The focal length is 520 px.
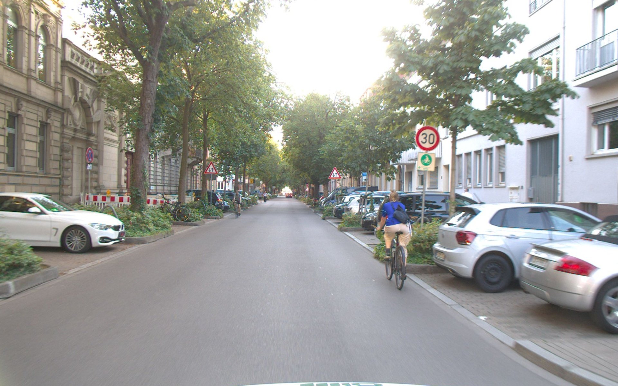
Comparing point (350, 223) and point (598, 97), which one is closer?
point (598, 97)

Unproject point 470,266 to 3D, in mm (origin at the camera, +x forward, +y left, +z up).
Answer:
(8588, -2590, -1202)

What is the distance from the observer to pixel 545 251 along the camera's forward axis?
6.93 metres

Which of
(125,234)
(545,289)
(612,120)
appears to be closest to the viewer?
(545,289)

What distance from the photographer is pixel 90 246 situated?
1270cm

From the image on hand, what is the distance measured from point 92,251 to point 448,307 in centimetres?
954

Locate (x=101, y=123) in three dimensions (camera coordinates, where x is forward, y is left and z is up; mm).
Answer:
(28646, 11733, 3495)

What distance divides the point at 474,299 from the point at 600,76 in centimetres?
982

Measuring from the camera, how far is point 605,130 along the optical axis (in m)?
15.7

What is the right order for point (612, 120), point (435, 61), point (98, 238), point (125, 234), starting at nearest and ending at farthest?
point (435, 61) < point (98, 238) < point (125, 234) < point (612, 120)

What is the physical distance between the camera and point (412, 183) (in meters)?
38.3

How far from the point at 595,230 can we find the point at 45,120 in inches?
866

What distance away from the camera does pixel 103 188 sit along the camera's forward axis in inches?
1127

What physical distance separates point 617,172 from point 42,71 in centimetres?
2292

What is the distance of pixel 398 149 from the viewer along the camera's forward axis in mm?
23847

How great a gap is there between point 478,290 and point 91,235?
9106 mm

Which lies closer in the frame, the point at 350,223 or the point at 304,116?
the point at 350,223

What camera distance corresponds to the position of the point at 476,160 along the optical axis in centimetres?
2586

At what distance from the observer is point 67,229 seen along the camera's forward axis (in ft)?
41.9

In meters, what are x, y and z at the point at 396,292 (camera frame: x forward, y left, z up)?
(8.69, -1.37, -1.63)

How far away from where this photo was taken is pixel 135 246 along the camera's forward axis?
14.5 m

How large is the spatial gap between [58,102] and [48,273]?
17099mm

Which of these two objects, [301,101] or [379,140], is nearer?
[379,140]
